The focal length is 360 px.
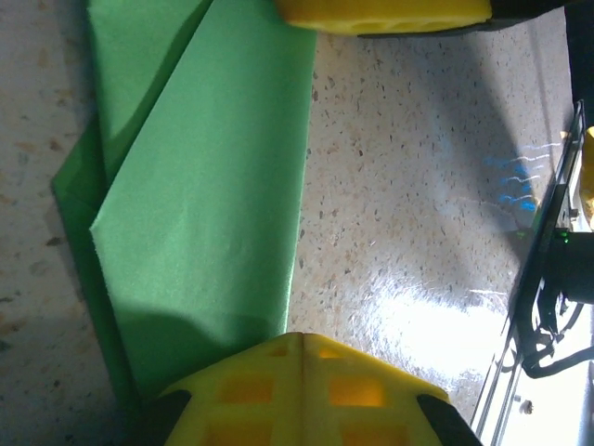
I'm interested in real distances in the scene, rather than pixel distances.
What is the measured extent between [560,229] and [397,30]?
309mm

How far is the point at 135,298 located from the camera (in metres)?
0.069

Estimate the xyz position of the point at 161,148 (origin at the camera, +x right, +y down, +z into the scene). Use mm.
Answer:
(-27, -15, 72)

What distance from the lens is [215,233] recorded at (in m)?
0.082

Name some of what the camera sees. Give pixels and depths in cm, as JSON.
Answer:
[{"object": "paper", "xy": [204, 204], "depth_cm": 7.9}]

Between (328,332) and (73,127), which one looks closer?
(73,127)

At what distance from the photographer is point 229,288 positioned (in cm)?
8.4

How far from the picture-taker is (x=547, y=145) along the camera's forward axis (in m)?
0.350

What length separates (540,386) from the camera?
32.0 centimetres

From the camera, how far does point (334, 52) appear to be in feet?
0.380

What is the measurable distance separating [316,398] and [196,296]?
0.033 meters

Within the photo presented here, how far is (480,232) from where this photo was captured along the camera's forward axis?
212mm

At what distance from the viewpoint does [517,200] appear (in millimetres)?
270

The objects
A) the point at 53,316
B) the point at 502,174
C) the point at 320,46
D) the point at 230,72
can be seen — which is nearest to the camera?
the point at 53,316

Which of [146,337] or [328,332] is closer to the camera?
[146,337]

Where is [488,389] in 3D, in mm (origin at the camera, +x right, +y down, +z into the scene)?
(118, 103, 221)

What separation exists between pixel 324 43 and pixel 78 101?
0.249ft

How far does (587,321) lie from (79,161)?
0.577 metres
